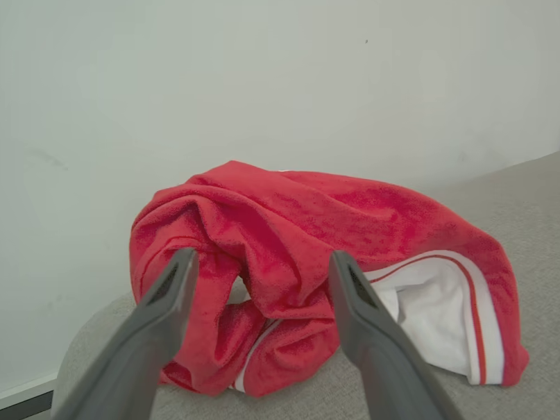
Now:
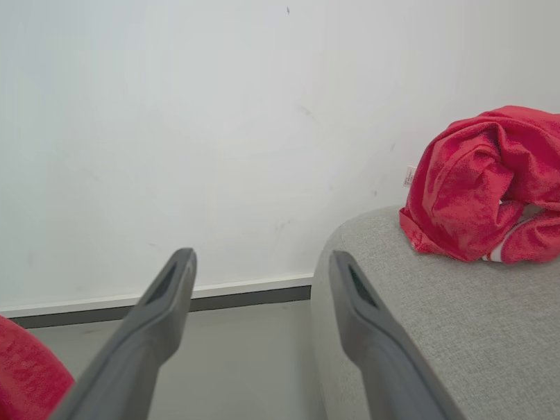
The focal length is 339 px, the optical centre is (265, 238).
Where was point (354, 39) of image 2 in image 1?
[89, 64]
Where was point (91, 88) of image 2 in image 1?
out of view
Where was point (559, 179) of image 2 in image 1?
[291, 279]
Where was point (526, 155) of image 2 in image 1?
[242, 248]
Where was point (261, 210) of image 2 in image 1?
[8, 293]
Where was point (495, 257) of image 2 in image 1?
[240, 388]
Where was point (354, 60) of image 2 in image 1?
[97, 90]
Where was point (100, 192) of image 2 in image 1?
out of view
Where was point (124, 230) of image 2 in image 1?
out of view
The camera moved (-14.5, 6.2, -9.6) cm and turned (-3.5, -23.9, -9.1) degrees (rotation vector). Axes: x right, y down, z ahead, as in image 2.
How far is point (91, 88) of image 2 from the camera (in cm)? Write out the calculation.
Match in image 1: out of view, so can't triangulate
Estimated depth ≈ 58.3 cm
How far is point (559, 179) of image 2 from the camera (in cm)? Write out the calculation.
Match in image 1: (291, 279)
Lens distortion: too large to triangulate
Estimated depth ≈ 24.5 cm
